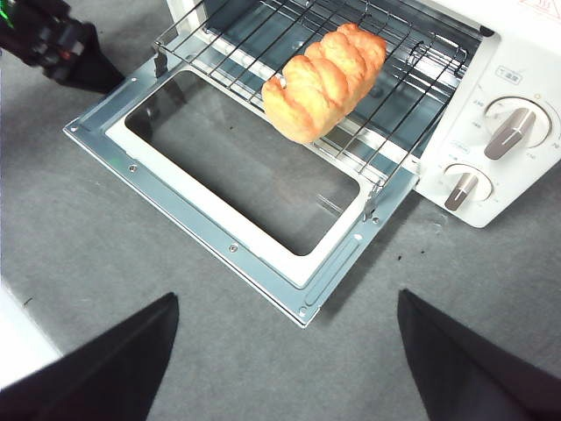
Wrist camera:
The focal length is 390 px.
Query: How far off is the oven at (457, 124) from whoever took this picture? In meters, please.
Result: roughly 0.265 meters
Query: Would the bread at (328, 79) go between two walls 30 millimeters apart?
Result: no
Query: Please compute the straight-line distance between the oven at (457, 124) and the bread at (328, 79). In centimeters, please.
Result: roughly 9.6 centimeters
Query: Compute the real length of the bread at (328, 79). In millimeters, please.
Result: roughly 105 millimeters
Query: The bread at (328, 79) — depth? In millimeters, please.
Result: roughly 293 millimeters
